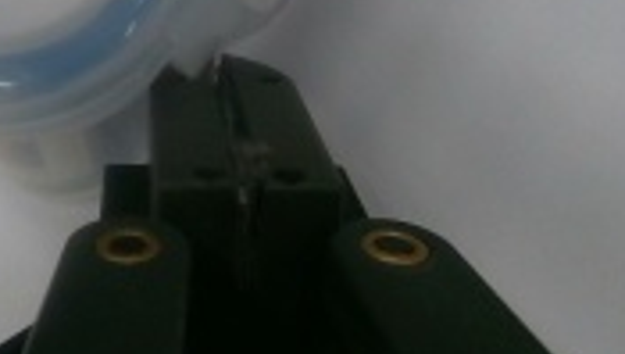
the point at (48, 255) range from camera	11.5 centimetres
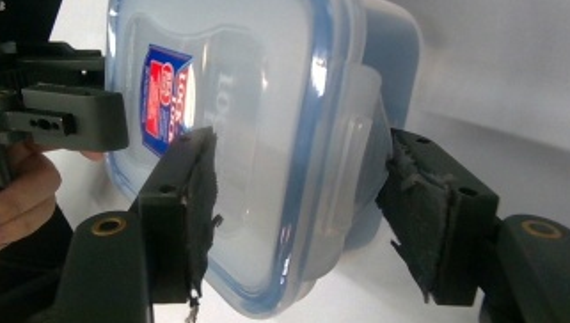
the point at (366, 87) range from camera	7.6 centimetres
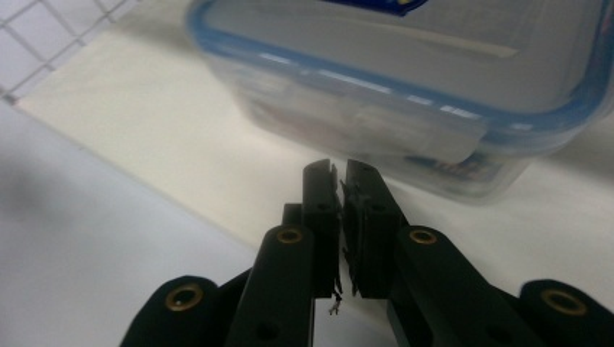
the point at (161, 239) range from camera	13.8 centimetres
